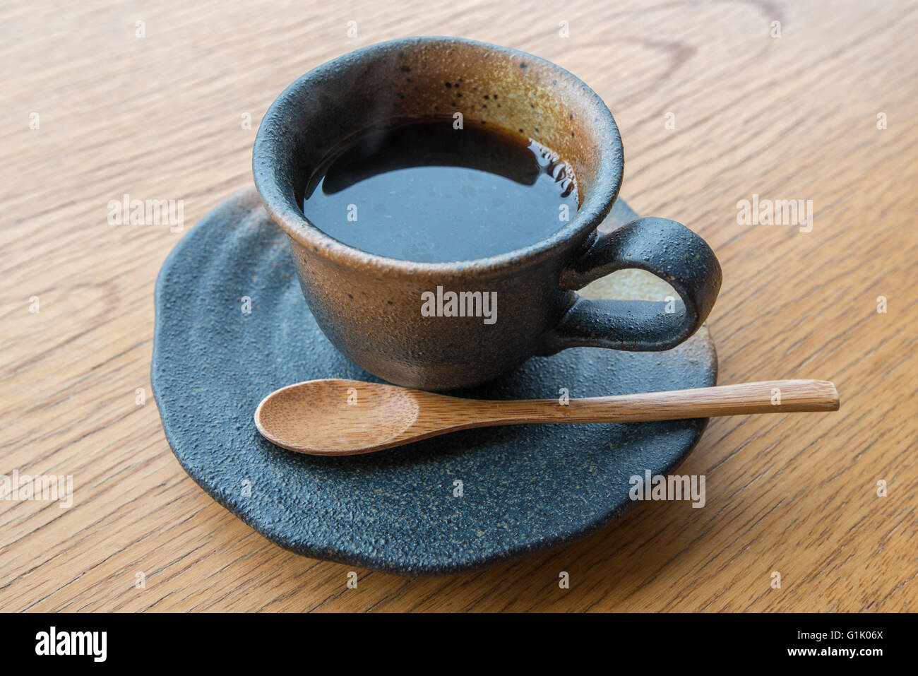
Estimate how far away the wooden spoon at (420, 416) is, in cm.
36.6
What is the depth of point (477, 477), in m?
0.363
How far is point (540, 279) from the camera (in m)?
0.358
